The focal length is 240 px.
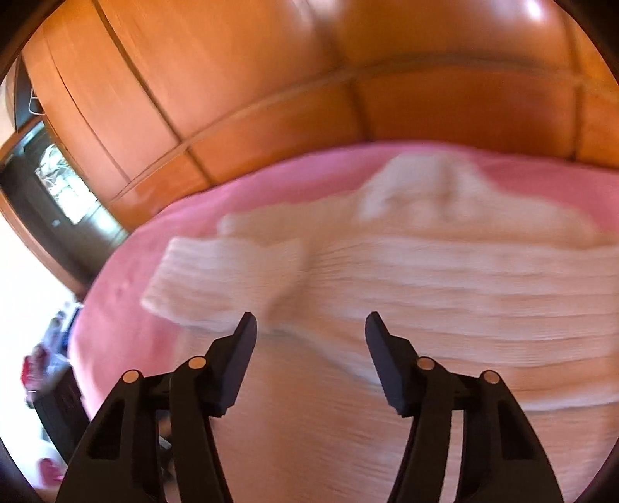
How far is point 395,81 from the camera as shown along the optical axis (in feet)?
0.788

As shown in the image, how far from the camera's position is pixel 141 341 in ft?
0.802

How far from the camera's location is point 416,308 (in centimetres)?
13.9

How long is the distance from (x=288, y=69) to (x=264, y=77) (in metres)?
0.041

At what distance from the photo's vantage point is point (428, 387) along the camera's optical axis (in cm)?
6.2

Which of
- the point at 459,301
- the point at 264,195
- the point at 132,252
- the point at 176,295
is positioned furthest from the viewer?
the point at 132,252

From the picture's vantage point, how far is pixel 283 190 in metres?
0.324

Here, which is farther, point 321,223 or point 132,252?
point 132,252

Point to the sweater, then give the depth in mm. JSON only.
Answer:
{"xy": [445, 301], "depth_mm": 133}

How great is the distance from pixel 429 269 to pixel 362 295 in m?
0.051

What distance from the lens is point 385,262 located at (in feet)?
0.548

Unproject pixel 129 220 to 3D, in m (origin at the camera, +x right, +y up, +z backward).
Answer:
(-0.751, 0.157, -0.794)

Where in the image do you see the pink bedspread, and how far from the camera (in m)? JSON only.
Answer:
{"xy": [127, 279], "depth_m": 0.393}

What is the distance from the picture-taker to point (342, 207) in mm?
228

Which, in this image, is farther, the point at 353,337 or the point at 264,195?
the point at 264,195

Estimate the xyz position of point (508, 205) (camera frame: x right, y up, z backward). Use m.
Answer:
(0.176, 0.045, -0.150)

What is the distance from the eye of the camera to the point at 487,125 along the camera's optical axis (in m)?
0.228

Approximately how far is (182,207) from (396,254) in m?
0.474

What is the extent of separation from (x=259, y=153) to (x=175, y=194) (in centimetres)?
30.9
